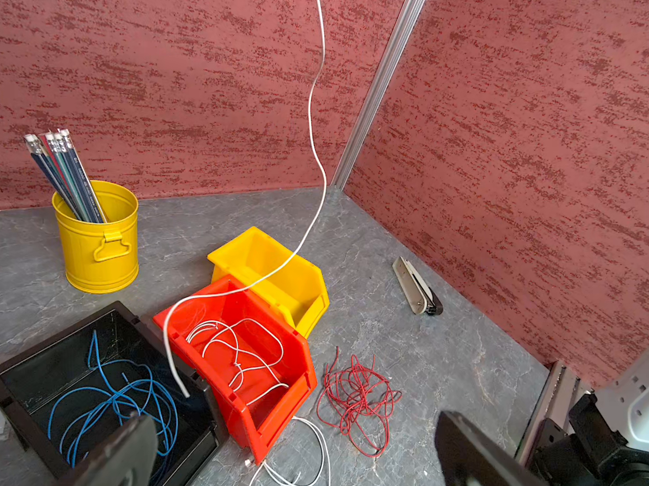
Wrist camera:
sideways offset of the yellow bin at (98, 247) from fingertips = left: 0.246 m
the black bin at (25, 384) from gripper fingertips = 0.309 m
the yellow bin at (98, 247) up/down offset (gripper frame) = down: 0.064 m
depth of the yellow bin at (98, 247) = 0.369 m
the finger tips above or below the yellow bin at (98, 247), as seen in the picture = below
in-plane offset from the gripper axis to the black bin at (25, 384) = left: 0.248 m, down: 0.129 m
